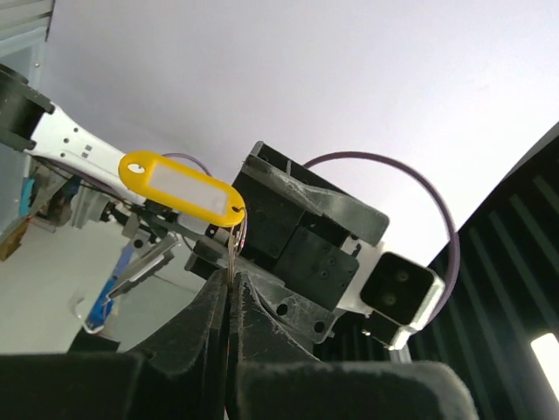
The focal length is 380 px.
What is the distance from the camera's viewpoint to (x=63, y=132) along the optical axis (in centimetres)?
42.1

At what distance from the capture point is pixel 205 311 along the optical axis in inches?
3.73

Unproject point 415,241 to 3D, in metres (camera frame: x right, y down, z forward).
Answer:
(0.302, 0.072, 0.864)

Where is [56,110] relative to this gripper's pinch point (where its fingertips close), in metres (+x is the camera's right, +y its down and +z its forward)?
(-0.236, -0.139, 0.261)

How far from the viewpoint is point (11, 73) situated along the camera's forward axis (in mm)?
372

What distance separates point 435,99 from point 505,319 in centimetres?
192.5

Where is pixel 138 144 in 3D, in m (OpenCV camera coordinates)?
(-0.290, -0.133, 0.747)

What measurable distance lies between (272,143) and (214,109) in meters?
0.13

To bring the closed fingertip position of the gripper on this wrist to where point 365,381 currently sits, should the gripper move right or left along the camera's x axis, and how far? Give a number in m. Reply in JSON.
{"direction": "right", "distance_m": 0.026}

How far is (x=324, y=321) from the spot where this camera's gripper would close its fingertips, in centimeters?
11.6

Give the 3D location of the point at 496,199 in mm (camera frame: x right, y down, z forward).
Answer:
(1388, -64, 2508)

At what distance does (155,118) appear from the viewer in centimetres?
71.5

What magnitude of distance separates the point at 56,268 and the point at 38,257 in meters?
0.14

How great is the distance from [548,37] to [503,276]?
1.97m

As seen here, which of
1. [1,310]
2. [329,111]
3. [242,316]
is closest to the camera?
[242,316]

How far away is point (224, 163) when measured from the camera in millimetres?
766

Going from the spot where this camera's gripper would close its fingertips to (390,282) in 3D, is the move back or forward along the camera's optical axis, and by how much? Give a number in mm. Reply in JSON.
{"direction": "forward", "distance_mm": 120}

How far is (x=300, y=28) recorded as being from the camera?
0.62 metres

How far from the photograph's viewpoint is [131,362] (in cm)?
3.2

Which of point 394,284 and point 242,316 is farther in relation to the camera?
point 394,284

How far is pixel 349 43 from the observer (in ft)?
2.08

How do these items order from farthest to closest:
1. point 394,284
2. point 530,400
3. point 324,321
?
point 530,400, point 394,284, point 324,321

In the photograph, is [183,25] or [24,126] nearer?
[24,126]

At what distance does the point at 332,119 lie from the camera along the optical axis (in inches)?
27.87

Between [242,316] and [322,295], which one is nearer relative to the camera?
[242,316]

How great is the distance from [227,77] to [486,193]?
0.57 metres

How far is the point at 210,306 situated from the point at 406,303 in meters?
0.19
